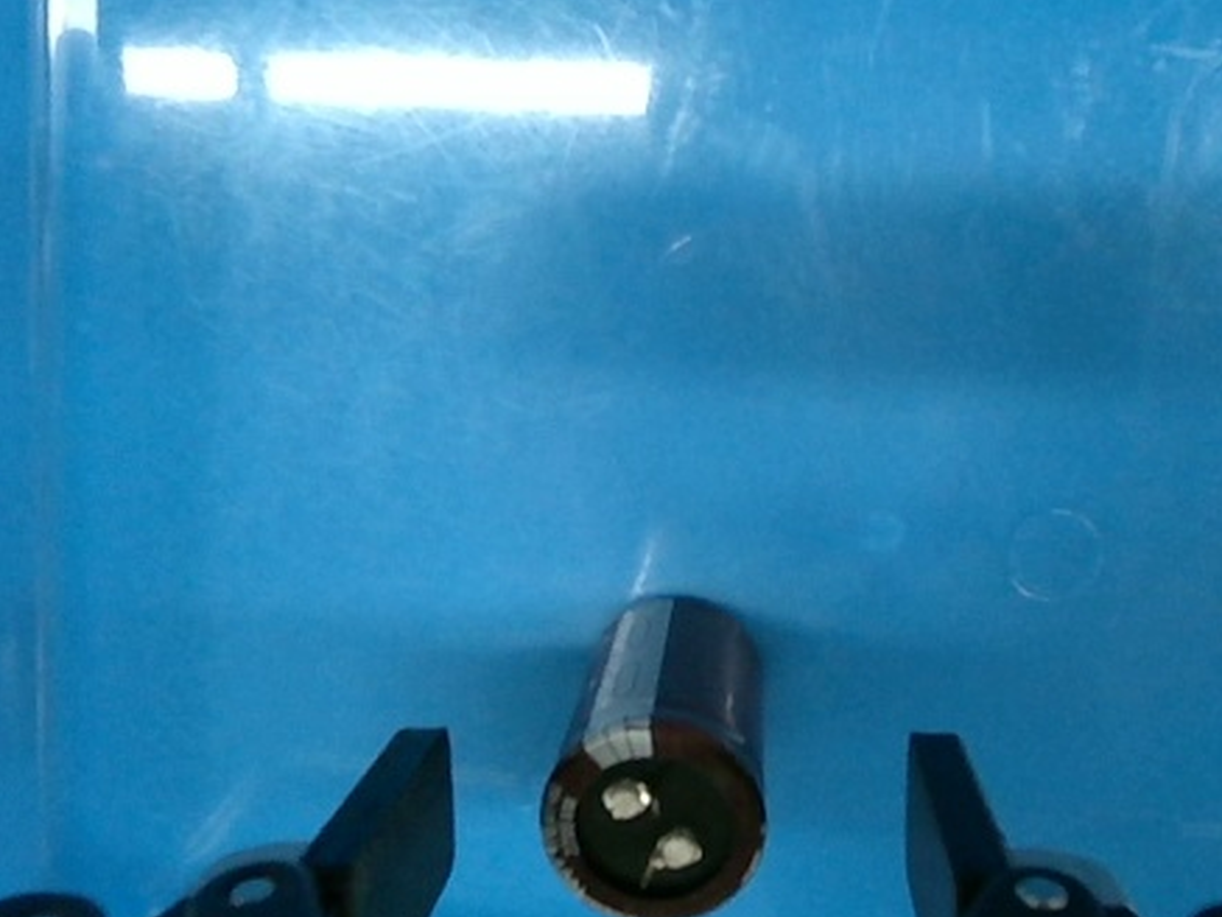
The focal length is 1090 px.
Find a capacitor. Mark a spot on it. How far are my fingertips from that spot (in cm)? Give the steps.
Where the fingertips would meet: at (676, 818), depth ≈ 16.4 cm
Capacitor: at (661, 756), depth ≈ 13.9 cm
Forward = object depth − fingertip depth = 13.9 − 16.4 = -2.5 cm
Right of the fingertips ≈ 0.0 cm
Down from the fingertips ≈ -1.8 cm
Distance = √(forward² + right² + down²) = √((-2.5)² + 0.0² + (-1.8)²) = 3.1 cm
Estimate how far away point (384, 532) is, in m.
0.184
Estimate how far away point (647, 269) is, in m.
0.174
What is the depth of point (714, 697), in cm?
15.3
